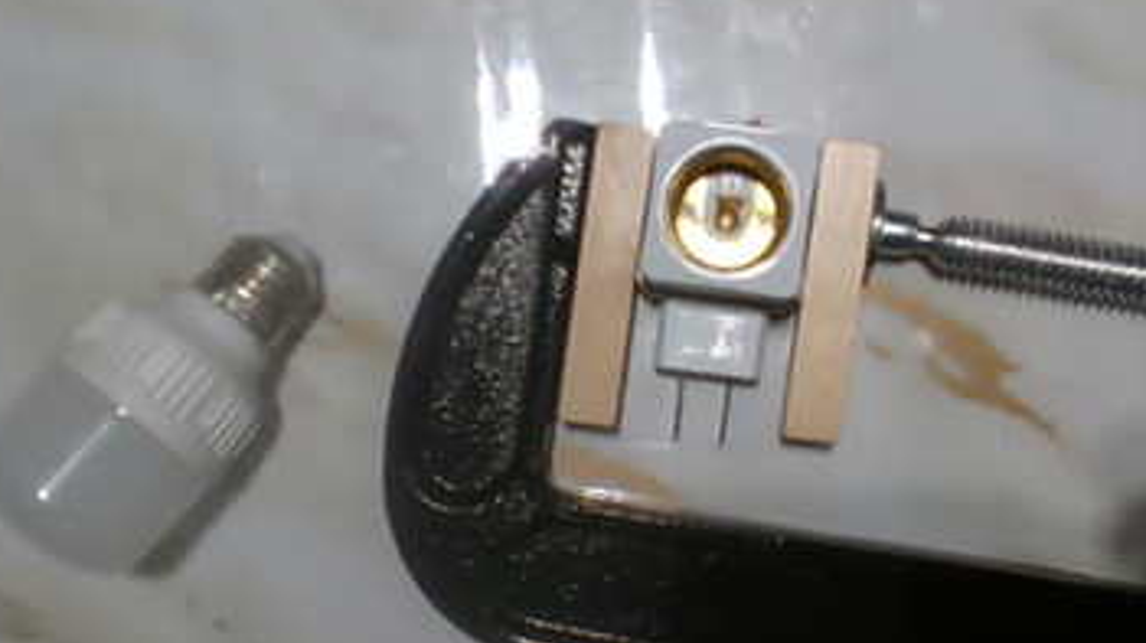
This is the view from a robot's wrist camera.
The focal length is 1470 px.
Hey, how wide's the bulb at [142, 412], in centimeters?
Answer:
It measures about 4.7 cm.
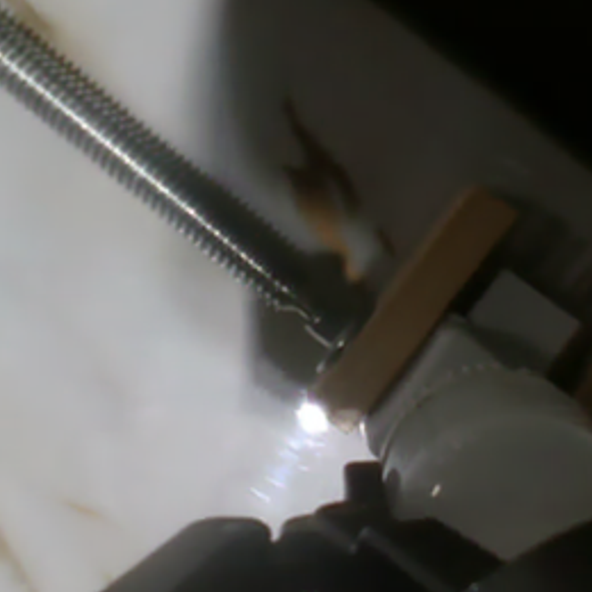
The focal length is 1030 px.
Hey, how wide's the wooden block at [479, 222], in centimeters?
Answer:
It measures about 1.6 cm.
